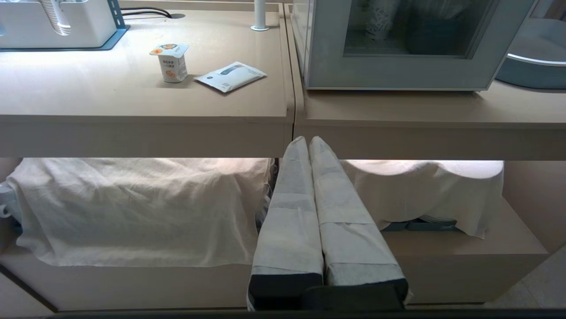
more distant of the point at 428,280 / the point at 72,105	the point at 428,280
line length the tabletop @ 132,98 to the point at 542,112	79.3 cm
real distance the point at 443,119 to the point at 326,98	21.8 cm
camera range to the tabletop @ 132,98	53.8 cm
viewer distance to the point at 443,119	52.6 cm
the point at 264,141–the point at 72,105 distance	35.0 cm
